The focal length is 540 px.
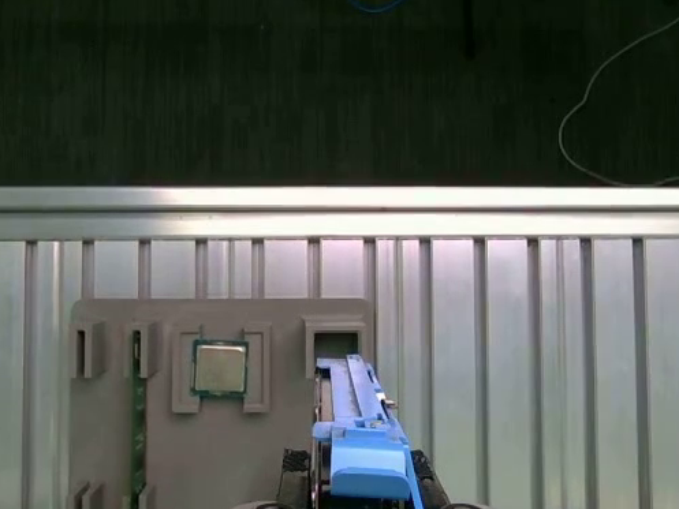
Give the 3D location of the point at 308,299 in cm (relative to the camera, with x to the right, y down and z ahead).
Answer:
(-2.2, 3.1, 37.5)

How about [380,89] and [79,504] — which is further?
[380,89]

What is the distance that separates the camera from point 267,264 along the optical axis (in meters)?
0.380

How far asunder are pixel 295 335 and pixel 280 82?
0.941 m

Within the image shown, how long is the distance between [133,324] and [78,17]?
1.097 meters

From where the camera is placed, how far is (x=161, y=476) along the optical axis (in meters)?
0.363

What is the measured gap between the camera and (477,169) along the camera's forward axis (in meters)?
1.225

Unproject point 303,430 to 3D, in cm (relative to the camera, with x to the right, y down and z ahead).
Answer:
(-2.4, 12.0, 37.1)

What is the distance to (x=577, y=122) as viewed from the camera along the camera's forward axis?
1245 millimetres

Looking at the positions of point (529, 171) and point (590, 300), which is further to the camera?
point (529, 171)

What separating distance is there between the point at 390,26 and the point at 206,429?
1.083m

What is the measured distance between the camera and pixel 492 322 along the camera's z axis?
392 millimetres

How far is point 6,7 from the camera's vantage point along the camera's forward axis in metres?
1.157

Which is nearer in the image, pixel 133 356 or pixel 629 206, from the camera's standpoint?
pixel 133 356

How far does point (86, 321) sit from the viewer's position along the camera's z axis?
0.345 meters

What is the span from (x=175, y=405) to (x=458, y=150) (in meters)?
1.002

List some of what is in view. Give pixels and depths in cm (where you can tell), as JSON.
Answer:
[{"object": "dark floor", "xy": [164, 45], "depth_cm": 118.1}, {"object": "disk", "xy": [354, 401]}, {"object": "chip", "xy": [219, 369], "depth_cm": 35.5}, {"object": "fixture", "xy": [238, 466], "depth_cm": 36.7}]

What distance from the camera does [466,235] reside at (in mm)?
392
